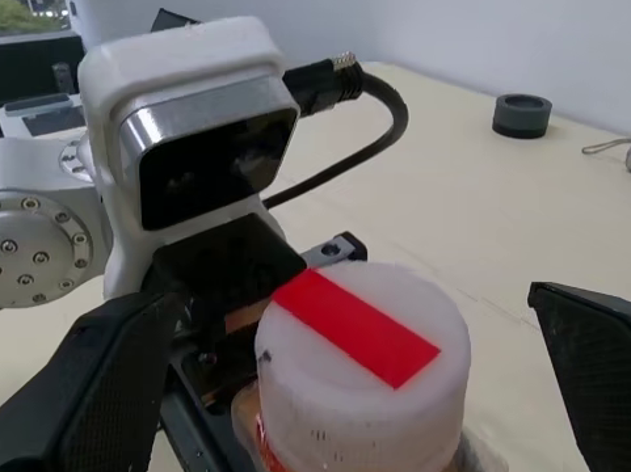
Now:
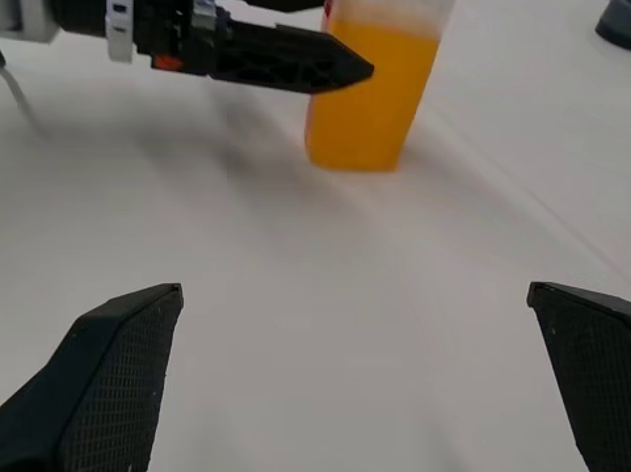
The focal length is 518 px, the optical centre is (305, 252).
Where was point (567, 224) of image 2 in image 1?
[473, 286]
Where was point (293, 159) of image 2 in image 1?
hidden
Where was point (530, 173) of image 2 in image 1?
[442, 253]
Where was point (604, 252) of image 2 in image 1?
[503, 301]
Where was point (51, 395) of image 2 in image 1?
on the gripper
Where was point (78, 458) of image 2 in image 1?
on the gripper
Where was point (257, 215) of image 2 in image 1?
hidden
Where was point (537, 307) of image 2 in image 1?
on the gripper
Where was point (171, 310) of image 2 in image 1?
on the gripper
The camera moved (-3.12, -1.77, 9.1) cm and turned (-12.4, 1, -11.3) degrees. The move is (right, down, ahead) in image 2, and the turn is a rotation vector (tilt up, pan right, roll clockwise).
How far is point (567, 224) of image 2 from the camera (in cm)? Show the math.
Same point in image 1: (473, 286)
Lens distortion: small
Corrected for the turn = (473, 286) rotated by (12.4, -1, 11.3) degrees = (465, 206)
Parallax in x = 465 − 567 = -102 px
Pixels from centre = 465 − 305 = 160 px
Depth = (focal length × move right − pixels from centre × move ahead) / parallax = (518 × (-3.12) − 160 × 9.1) / (-102) = (-1616.16 − 1456) / (-102) = -3072.16 / (-102) = 30.1 cm
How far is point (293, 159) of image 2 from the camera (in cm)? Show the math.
Same point in image 1: hidden, so can't triangulate
Depth by eye ≈ 29.4 cm
